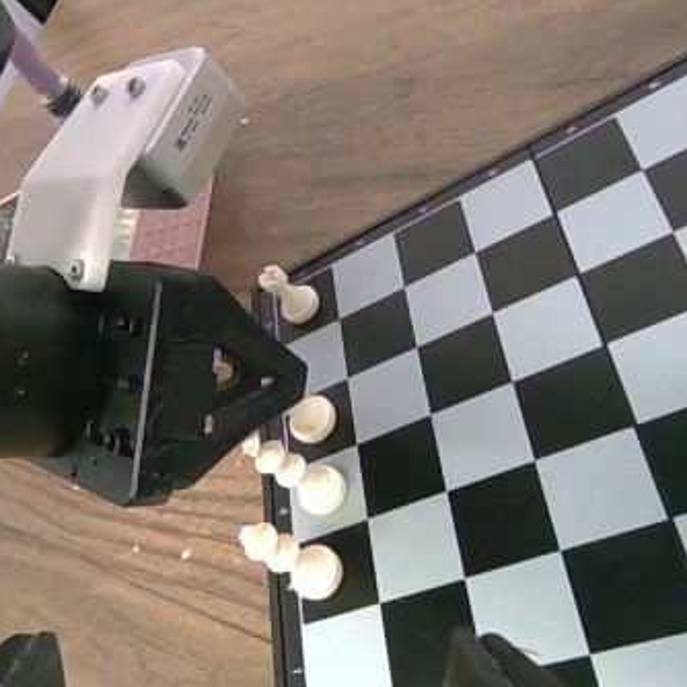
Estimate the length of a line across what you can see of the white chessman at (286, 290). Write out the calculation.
Physical size ≈ 3.0 cm
Opposite edges: (265, 269), (311, 315)
Size in the image = √((311 − 265)² + (315 − 269)²) = 65 px
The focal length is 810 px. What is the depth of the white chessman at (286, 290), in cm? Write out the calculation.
Distance from the camera = focal length × physical size / size in the image = 810 × 3.0 / 65 = 37.4 cm
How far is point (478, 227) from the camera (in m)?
0.32
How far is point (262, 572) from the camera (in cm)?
33.3
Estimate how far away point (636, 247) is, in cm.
27.3
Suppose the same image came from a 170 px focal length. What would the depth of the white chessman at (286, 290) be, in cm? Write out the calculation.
Distance from the camera = focal length × physical size / size in the image = 170 × 3.0 / 65 = 7.8 cm
